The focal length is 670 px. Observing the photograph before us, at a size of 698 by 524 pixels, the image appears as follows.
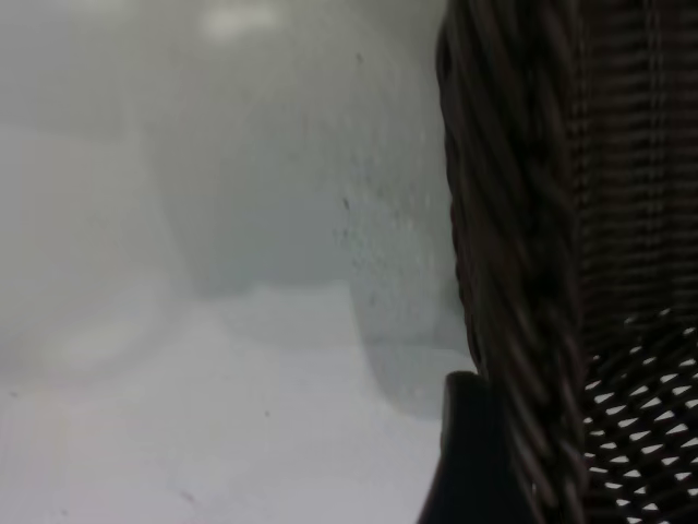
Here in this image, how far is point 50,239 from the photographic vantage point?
0.187 metres

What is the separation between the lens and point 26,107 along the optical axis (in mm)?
174

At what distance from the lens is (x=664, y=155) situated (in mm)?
211

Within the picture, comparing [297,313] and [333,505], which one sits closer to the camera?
[297,313]

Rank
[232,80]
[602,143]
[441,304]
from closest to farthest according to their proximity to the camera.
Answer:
[232,80]
[602,143]
[441,304]

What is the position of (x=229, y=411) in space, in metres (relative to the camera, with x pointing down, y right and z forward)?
(0.047, -0.042, 0.221)

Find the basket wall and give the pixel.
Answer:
(524,252)

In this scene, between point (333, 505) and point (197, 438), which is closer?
point (197, 438)

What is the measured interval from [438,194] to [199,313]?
84mm

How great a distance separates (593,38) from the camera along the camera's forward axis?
0.197 metres

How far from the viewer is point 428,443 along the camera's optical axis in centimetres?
24.9

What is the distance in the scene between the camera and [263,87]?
0.616 ft

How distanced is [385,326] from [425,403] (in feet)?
0.120

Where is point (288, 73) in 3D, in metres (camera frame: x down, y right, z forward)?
(-0.055, -0.019, 0.188)

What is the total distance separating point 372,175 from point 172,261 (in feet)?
0.215

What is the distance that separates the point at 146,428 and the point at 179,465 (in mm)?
18

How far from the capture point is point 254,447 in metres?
0.229

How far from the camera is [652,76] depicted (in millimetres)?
204
